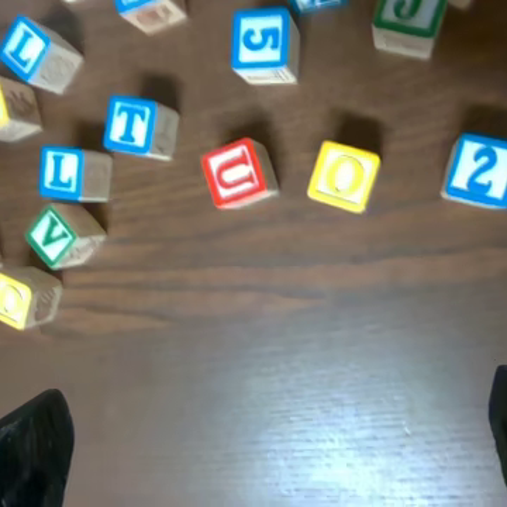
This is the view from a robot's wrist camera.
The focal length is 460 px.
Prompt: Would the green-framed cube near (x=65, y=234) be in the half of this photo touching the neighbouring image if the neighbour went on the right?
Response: no

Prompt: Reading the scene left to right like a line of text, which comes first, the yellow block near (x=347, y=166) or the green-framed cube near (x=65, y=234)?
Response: the green-framed cube

